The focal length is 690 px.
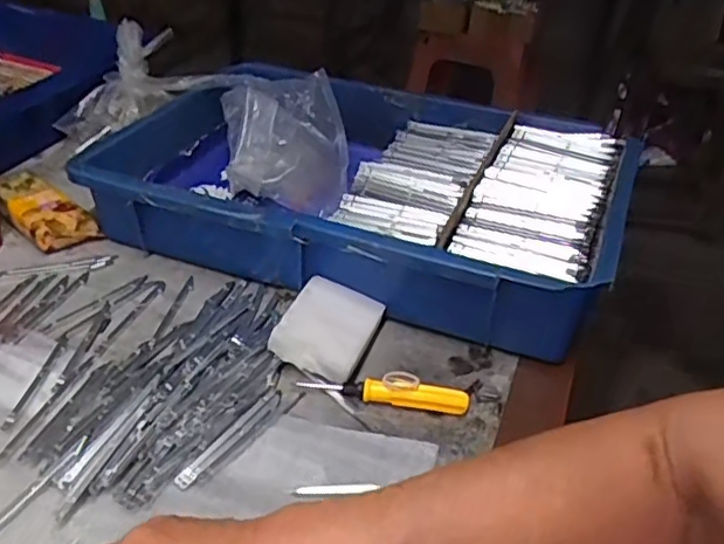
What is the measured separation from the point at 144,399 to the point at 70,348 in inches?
3.67

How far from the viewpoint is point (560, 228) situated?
0.516 m

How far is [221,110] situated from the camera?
2.260 feet

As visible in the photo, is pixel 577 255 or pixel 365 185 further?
pixel 365 185

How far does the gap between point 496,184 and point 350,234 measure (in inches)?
5.58

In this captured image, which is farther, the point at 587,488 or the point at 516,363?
the point at 516,363

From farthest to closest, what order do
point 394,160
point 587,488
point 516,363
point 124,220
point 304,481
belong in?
1. point 394,160
2. point 124,220
3. point 516,363
4. point 304,481
5. point 587,488

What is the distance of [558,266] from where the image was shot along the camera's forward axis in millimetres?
479

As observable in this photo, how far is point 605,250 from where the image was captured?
49.2cm

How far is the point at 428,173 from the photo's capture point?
0.609 meters

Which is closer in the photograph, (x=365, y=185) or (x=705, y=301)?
(x=365, y=185)

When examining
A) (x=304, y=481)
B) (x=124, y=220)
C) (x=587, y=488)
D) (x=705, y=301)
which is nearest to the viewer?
(x=587, y=488)

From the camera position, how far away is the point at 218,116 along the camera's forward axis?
69.2 centimetres

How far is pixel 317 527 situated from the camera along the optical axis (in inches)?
11.62

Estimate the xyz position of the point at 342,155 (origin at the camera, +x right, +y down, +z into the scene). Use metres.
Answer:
(-0.019, -0.113, 0.671)

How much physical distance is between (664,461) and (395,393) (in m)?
0.186

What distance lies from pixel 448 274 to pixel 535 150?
0.640ft

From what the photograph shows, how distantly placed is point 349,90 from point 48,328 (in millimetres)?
357

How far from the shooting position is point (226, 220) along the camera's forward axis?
51.0cm

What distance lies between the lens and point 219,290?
21.39 inches

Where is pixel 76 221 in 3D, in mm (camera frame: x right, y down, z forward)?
(-238, -42, 572)

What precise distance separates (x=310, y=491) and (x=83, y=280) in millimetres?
277

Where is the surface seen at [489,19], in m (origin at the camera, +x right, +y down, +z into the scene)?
(0.274, -0.544, 1.509)
